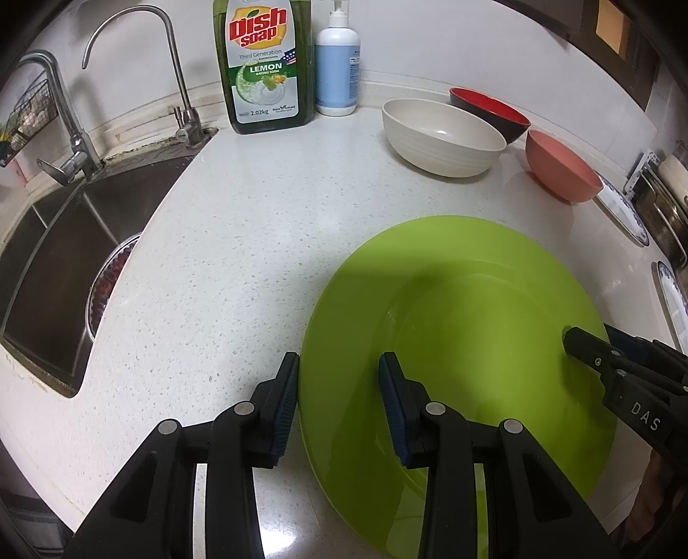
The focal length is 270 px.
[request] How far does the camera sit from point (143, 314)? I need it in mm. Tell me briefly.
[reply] Depth: 144 millimeters.
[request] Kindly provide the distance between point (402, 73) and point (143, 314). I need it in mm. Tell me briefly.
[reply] I'd say 439 millimeters.
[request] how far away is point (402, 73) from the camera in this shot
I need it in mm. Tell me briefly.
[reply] Point (402, 73) sits about 290 millimeters away.
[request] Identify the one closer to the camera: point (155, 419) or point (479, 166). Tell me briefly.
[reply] Point (155, 419) is nearer the lens.
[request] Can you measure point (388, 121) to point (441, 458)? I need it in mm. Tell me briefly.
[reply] Just about 241 millimeters.
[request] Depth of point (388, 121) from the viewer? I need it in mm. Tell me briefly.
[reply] Roughly 196 millimeters from the viewpoint.
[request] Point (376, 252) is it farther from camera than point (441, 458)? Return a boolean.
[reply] True
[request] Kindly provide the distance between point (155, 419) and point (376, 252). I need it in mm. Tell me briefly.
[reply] Around 163 millimeters.
